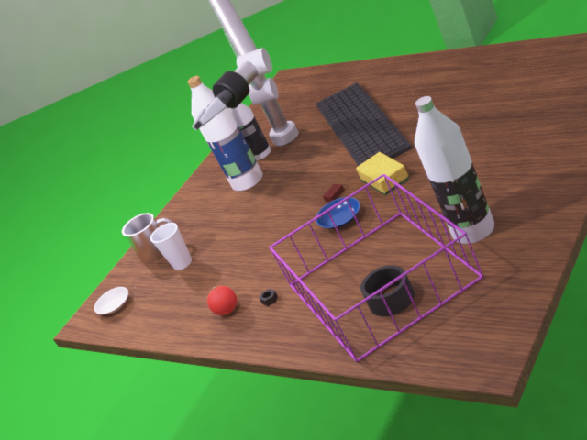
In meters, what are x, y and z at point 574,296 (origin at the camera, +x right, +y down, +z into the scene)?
(0.766, 0.209, 2.515)

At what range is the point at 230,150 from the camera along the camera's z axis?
90.09 inches

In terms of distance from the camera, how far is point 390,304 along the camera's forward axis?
172.9 centimetres

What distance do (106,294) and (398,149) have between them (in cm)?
77.1

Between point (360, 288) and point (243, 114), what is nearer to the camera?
point (360, 288)

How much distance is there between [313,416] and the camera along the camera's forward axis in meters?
2.562

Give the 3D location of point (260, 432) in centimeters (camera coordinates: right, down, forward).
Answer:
(-9.2, 59.7, 259.7)

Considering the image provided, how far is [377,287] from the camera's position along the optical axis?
1804mm

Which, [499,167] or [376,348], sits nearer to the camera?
[376,348]

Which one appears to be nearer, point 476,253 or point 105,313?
point 476,253

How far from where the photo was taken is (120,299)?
217.5 cm

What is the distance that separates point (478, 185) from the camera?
1770mm

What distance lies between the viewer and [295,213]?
2167 millimetres

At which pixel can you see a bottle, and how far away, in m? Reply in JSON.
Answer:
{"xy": [251, 131], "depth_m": 2.402}

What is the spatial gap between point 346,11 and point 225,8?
8.957ft

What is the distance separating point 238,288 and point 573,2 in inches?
96.76

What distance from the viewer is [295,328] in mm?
1831

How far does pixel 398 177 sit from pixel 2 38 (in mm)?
3811
